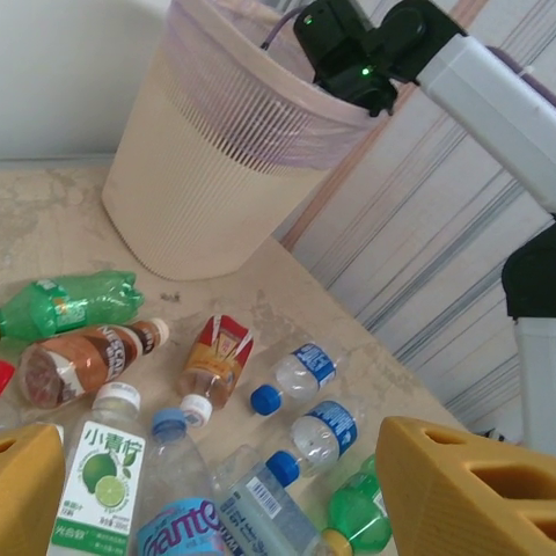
[request] If I draw an arrow from the green bottle located at (63, 304) to the gripper, does it point left or right?
[reply] right
[request] Zoomed in at the bottom of this image and scrolling up, which of the blue-capped bottle located at (326, 431) or the green bottle located at (63, 304) comes into view first?
[reply] the blue-capped bottle
[request] If this shot were displayed unmirrored, unlike a selfie preview, is the blue-capped bottle located at (326, 431) on the left or right of the green bottle located at (63, 304)?
[reply] right
